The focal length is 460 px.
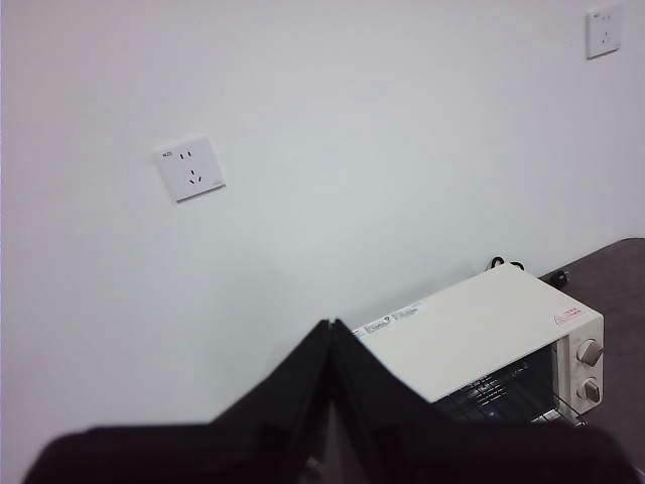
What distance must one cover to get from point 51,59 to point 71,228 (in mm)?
241

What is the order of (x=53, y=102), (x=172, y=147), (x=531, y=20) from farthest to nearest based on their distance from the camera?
(x=531, y=20) → (x=172, y=147) → (x=53, y=102)

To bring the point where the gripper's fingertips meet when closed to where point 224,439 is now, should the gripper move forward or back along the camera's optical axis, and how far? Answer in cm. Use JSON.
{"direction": "back", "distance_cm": 6.8}

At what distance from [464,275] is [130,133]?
0.739 metres

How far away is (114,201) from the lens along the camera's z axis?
711 mm

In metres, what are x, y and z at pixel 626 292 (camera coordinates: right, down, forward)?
(0.644, 0.110, 1.001)

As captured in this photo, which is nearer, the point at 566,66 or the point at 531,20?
the point at 531,20

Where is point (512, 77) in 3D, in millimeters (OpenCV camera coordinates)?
(351, -319, 888)

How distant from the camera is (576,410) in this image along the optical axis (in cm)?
73.1

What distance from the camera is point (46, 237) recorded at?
2.289 ft

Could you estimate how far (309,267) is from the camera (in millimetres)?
885

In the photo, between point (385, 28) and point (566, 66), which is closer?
point (385, 28)

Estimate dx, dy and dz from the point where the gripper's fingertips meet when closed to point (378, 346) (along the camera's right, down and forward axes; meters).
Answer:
(0.075, 0.133, 0.595)

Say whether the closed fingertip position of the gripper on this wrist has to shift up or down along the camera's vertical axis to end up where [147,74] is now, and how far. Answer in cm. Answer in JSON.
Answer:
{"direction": "up", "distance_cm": 27.3}

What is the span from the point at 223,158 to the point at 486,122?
51.7cm

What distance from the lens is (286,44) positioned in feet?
2.355

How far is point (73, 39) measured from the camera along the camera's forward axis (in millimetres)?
618

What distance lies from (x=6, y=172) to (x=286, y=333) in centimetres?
54.1

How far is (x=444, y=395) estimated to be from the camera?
0.602 m

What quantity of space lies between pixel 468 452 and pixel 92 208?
29.86 inches

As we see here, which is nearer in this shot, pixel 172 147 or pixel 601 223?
pixel 172 147

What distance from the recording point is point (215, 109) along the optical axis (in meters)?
0.714

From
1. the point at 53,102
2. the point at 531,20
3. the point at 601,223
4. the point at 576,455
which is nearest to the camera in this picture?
the point at 576,455

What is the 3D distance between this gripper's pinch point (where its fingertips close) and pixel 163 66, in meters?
0.661

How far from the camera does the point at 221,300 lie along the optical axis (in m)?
0.844

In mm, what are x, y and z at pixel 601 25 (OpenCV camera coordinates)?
(542, -434, 917)

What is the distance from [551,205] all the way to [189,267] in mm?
807
